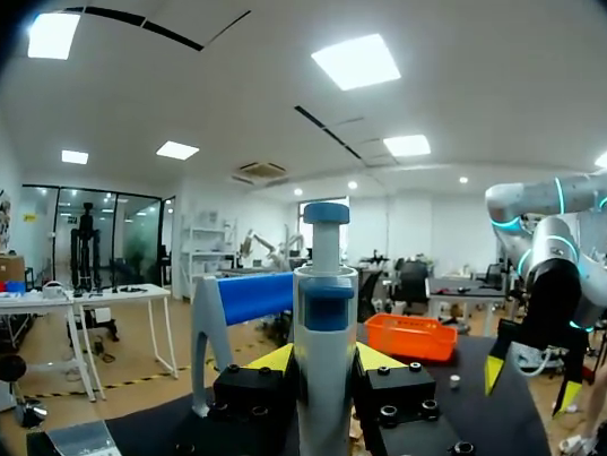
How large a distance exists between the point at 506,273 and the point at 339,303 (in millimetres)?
5300

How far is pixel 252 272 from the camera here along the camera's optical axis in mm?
3353

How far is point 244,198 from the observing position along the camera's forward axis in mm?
5755

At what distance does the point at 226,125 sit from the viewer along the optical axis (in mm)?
2817

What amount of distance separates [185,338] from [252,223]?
3.77 metres

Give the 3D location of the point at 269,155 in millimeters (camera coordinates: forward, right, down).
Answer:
(3870, -573, -1213)

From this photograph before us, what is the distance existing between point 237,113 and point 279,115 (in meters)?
0.50

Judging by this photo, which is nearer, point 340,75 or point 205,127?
point 340,75

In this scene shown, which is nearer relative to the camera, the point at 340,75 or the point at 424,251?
the point at 340,75

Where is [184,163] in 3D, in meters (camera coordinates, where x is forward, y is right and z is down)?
(4.007, -2.221, -1.250)

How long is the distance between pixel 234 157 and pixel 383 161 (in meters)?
2.55

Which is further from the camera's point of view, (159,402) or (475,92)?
(475,92)

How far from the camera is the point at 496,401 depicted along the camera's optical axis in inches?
10.97

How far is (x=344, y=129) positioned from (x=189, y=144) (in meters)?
2.28

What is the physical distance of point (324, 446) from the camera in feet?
0.21

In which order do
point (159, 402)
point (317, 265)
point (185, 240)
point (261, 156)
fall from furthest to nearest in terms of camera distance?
point (185, 240) → point (261, 156) → point (159, 402) → point (317, 265)

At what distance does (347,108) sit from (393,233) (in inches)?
142.99

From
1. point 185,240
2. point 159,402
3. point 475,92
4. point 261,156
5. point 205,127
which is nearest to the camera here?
point 159,402

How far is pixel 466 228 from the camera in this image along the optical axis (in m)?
4.44

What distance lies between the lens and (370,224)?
226.24 inches

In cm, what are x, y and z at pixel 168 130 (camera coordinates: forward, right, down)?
(275.3, -186.1, -138.5)

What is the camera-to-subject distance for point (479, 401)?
302 mm

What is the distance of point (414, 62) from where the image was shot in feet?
4.99
